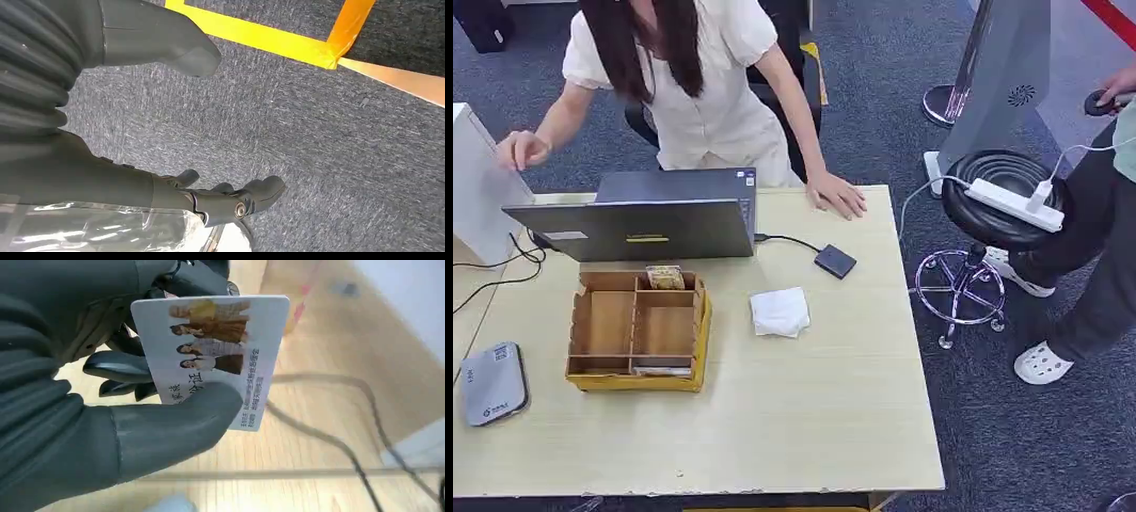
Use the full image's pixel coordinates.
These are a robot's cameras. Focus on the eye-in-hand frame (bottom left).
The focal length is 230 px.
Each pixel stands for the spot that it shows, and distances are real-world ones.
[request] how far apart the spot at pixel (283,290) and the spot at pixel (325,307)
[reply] Approximately 15.0 centimetres.
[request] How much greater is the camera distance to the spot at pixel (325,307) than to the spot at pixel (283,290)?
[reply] Roughly 11.0 centimetres.
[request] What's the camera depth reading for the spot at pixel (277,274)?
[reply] Maybe 25.8 centimetres.
